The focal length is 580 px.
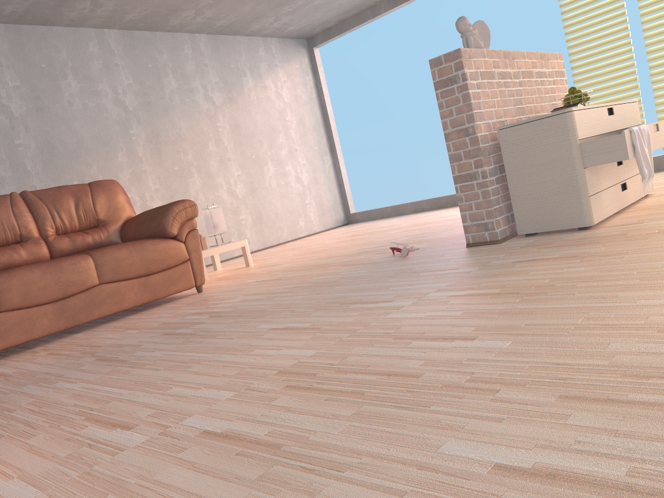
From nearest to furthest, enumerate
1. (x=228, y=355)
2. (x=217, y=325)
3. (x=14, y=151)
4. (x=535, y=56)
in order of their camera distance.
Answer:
(x=228, y=355), (x=217, y=325), (x=535, y=56), (x=14, y=151)

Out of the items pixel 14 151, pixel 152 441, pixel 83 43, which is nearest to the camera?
pixel 152 441

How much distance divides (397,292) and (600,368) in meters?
1.28

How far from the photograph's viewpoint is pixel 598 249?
2367 millimetres

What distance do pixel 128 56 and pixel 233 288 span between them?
3.12m

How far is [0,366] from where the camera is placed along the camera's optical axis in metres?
2.88

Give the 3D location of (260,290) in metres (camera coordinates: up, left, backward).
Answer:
(-0.25, 0.42, -3.44)

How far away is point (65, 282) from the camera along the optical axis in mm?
3298

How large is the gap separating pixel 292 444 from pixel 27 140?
185 inches

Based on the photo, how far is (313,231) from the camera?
7.23 meters

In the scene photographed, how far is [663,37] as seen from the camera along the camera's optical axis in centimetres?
488

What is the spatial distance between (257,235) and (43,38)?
2839mm

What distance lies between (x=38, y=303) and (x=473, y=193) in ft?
8.15

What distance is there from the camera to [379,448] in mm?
1053

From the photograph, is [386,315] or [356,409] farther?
[386,315]

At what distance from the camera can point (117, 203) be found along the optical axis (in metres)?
4.34

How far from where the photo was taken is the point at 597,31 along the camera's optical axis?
519 cm

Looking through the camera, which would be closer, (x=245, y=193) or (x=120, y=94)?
(x=120, y=94)

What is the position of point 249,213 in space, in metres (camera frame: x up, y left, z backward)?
(0.40, 0.94, -6.53)

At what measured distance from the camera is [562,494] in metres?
0.79

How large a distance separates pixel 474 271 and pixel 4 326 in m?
2.46

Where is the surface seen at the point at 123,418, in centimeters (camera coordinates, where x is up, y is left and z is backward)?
(-46, 57, -158)
